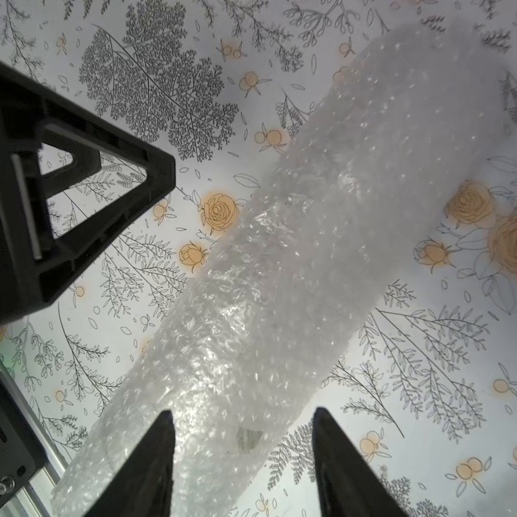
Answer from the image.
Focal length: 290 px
How far in the gripper's pointing direction does the bubble wrap at (404,128) lie beyond the fingertips?
(1) 7in (2) 3in
(2) 3in
teleop check: sideways distance from claw to the bubble wrap at (404,128)?
(1) right: 3in (2) left: 3in
(1) right: 3in
Estimate the vertical offset, in the gripper's frame, from the end-effector axis to the bubble wrap at (404,128).
(1) up: 3in (2) down: 3in
(1) up: 3in
